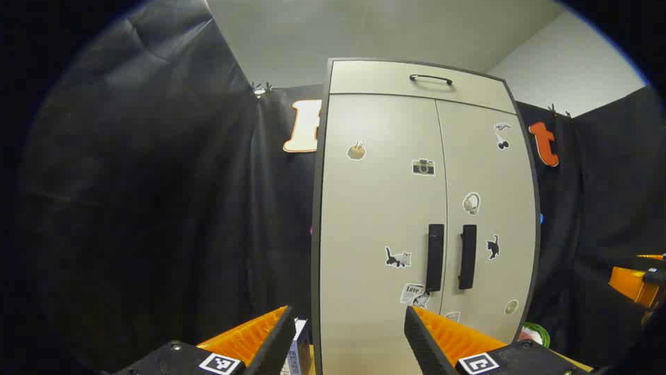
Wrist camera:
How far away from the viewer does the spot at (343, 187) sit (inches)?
The range from the camera to the spot at (343, 187) is 16.6 in.
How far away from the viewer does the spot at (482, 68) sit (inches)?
The range from the camera to the spot at (482, 68) is 69.4 in.
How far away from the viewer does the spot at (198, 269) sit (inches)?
The range from the camera to the spot at (198, 269) is 22.4 in.
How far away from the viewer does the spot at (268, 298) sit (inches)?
The range from the camera to the spot at (268, 298) is 30.9 in.
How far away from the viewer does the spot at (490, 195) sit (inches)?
The range from the camera to the spot at (490, 195) is 15.3 in.
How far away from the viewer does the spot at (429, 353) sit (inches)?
The range from the camera to the spot at (429, 353) is 2.9 in.
